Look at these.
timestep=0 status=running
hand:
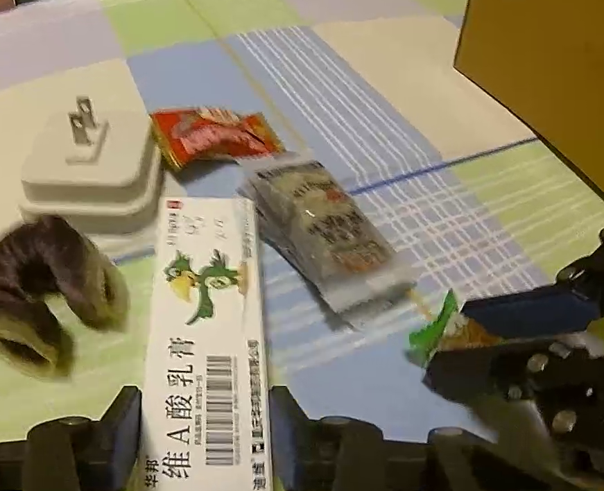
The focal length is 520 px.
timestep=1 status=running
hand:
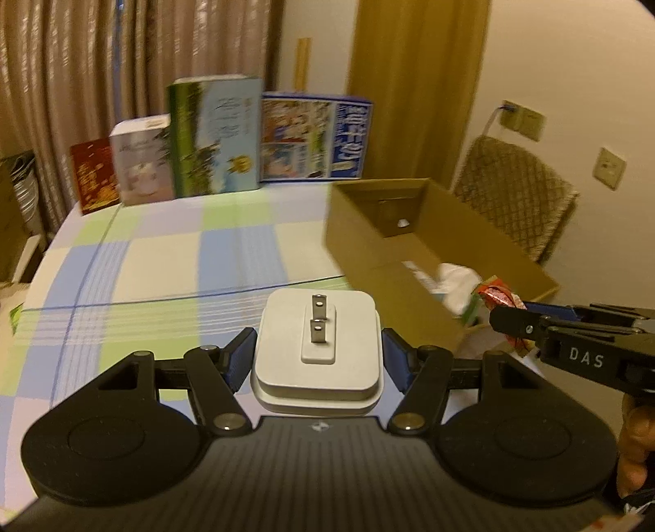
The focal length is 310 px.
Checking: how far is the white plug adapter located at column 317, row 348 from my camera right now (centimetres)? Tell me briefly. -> It's roughly 12.6 cm from the lens.
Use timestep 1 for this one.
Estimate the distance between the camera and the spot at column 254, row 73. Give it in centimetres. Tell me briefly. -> Somewhere near 130.9 cm.
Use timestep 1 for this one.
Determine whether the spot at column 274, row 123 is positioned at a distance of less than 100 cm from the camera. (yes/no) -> Yes.
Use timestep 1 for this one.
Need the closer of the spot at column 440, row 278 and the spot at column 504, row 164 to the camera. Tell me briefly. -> The spot at column 440, row 278 sits closer.
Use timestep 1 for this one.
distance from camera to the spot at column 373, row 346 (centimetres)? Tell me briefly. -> The depth is 12.9 cm.
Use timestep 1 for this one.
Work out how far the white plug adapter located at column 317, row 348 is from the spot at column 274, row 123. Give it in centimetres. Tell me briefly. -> About 65.8 cm.
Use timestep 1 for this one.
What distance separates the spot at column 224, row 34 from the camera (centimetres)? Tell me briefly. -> Around 114.3 cm.
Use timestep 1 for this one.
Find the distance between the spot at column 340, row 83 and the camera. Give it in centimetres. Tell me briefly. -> Estimated at 78.0 cm.
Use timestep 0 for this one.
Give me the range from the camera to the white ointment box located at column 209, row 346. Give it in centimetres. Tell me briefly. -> Maybe 15.3 cm.
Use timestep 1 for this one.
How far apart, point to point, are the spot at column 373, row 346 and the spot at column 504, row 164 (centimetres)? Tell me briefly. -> Looks like 92.8 cm.
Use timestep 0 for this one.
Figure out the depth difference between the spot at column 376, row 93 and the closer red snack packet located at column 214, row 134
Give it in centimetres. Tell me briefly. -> Something like 8.1 cm.
